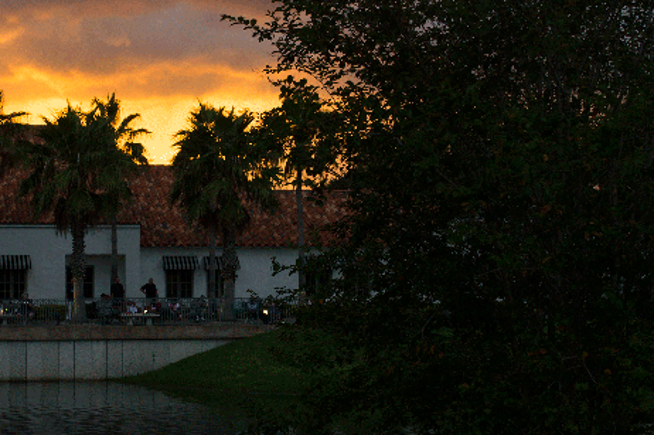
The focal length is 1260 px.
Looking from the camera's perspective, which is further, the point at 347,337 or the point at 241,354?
the point at 241,354

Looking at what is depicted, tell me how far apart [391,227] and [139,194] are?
174 ft

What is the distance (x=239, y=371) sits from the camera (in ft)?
143

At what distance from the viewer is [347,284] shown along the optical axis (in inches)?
344

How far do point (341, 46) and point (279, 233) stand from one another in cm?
5125

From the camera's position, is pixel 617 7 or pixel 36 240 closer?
pixel 617 7

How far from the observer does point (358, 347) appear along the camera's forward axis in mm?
8780

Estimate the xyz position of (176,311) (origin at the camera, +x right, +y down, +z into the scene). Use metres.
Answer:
(-5.78, 3.59, 47.94)

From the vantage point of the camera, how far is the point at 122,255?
57.1m

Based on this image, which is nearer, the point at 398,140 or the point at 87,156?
the point at 398,140

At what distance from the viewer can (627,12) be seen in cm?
887

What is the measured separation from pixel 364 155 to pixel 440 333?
4.43 ft

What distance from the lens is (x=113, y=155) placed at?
48.0 m

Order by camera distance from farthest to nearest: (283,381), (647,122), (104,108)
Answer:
(104,108) → (283,381) → (647,122)

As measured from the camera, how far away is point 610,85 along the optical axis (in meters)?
8.58

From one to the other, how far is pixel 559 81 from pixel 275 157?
1946mm

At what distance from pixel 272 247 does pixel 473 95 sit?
51638 millimetres

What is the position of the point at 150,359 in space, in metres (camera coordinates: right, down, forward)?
(-6.54, 5.27, 46.30)

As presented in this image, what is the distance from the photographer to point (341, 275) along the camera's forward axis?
890 cm

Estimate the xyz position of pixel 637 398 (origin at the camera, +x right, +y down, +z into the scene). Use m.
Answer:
(1.64, 0.97, 6.93)

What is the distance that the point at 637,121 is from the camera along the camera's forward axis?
756cm

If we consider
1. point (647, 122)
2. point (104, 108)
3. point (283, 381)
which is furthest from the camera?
point (104, 108)

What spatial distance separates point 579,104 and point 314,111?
175 cm
